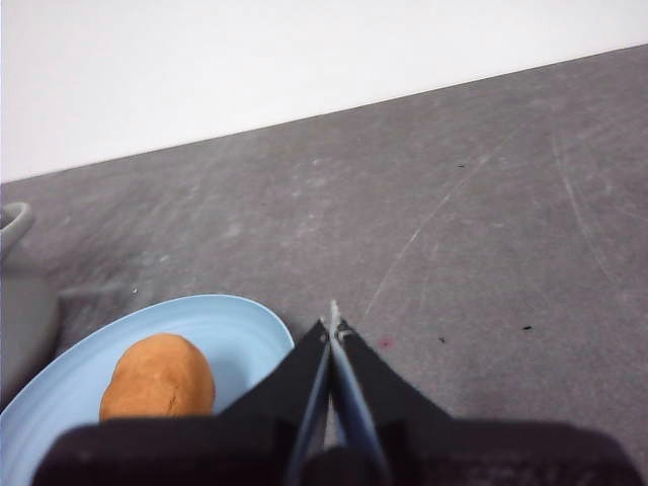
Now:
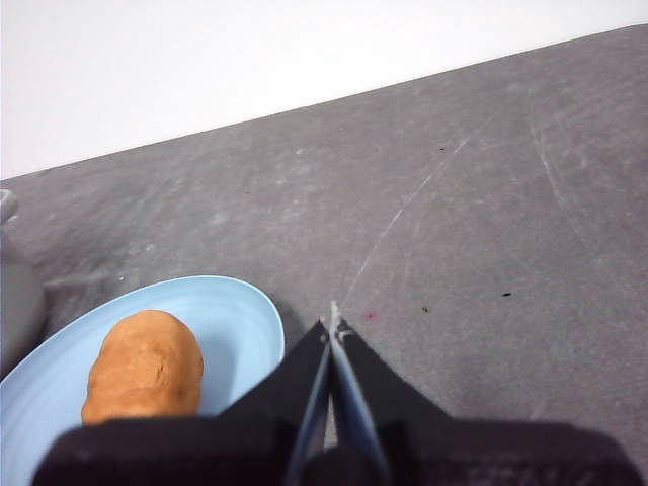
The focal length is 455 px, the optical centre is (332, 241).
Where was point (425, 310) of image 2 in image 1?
[442, 340]
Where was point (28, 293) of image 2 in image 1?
[43, 305]
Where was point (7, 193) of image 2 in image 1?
[24, 207]
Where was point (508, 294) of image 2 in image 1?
[528, 327]
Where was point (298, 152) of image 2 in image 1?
[314, 162]
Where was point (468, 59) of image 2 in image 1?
[489, 70]
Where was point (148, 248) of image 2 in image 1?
[162, 259]
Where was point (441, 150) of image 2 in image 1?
[461, 167]
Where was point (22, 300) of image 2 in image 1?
[37, 313]
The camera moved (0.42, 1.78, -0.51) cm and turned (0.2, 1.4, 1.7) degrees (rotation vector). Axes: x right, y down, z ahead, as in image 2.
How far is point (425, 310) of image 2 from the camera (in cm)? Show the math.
Same point in image 1: (442, 340)
Lens distortion: small
With the camera's turn undone = (442, 340) rotated by (-0.2, -1.4, -1.7) degrees = (433, 338)
Shift in y = 338 - 310 = 28 px
Pixels from centre = 338 - 241 = 97 px
Depth = (focal length * move down - pixels from centre * move ahead) / shift = (455 * 1.78 - 97 * (-0.51)) / 28 = (809.9 - (-49.47)) / 28 = 859.37 / 28 = 30.7 cm
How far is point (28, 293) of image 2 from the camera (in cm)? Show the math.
Same point in image 1: (43, 305)
Lens distortion: small
With the camera's turn undone = (43, 305) rotated by (-0.2, -1.4, -1.7) degrees = (29, 317)
Shift in y = 317 - 293 = 24 px
Pixels from centre = 317 - 241 = 76 px
Depth = (focal length * move down - pixels from centre * move ahead) / shift = (455 * 1.78 - 76 * (-0.51)) / 24 = (809.9 - (-38.76)) / 24 = 848.66 / 24 = 35.4 cm
